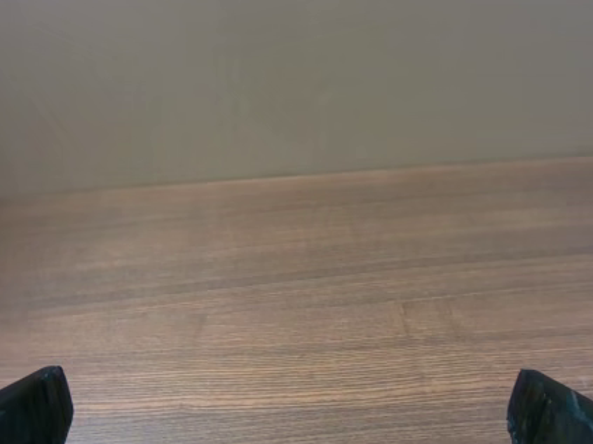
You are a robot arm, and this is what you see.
Which one is closer up, the surface at column 178, row 205 or the surface at column 589, row 276?
surface at column 589, row 276
what is distance of the surface at column 562, row 44 to the camera
I need it in cm.
54.5
How far does the camera sit from the surface at column 174, row 109 in cm?
57.8
What is the distance between the camera and the surface at column 274, row 179 in cm?
61.2
I'm checking: the surface at column 571, row 88 further than 20 cm from the camera? (Y/N)
Y
What's the distance to the surface at column 49, row 67 from the camera position in cm?
55.0
Judging from the image, how far is the surface at column 571, row 88 from the surface at column 589, row 276 in cm?
30.2
